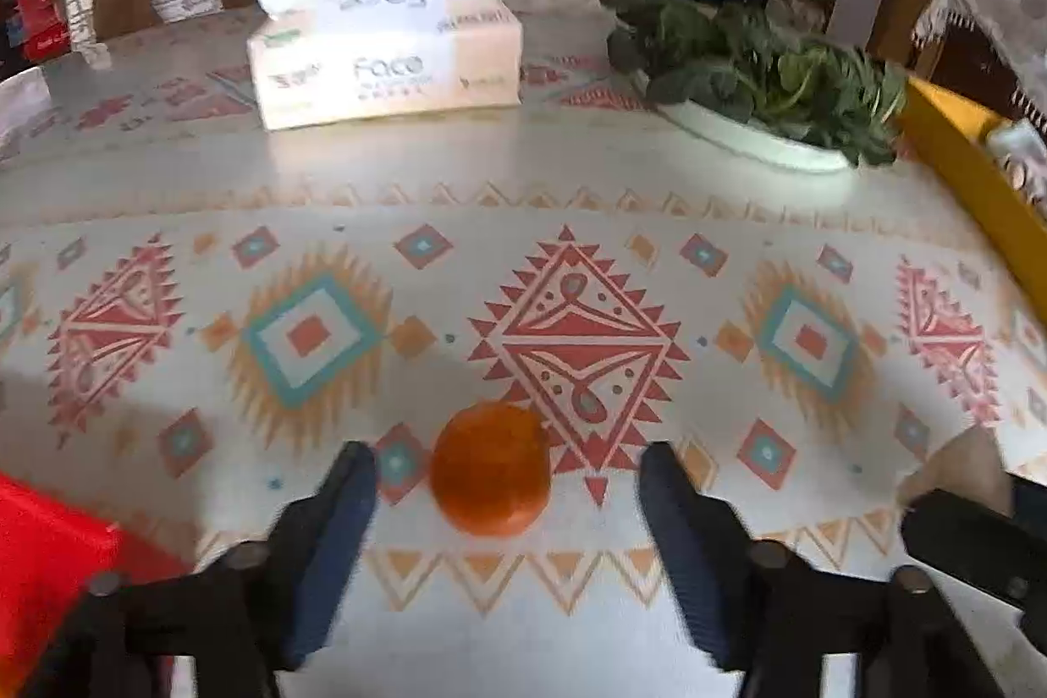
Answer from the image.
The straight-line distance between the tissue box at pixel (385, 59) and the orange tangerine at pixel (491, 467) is 21 centimeters.
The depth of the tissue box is 23 centimeters.
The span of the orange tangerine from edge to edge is 3 centimeters.
